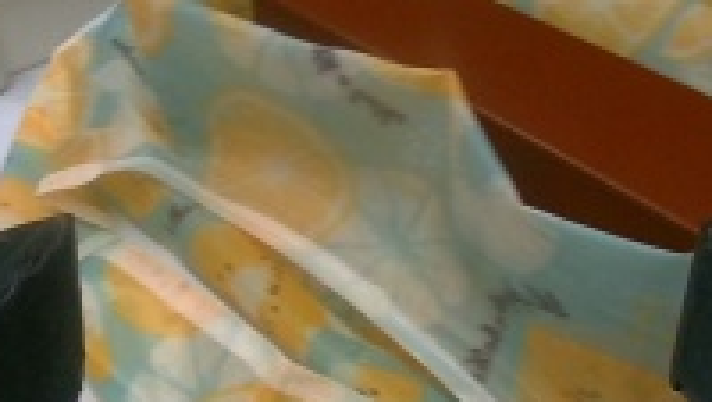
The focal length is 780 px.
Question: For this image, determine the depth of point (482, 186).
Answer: Approximately 14.6 cm.

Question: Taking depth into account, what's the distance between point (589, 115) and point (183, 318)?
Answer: Approximately 11.4 cm.

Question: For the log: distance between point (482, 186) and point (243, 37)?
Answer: Approximately 7.1 cm.

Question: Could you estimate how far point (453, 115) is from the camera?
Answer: Approximately 15.6 cm.

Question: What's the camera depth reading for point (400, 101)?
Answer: Approximately 16.9 cm.

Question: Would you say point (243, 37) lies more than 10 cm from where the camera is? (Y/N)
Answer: Y.

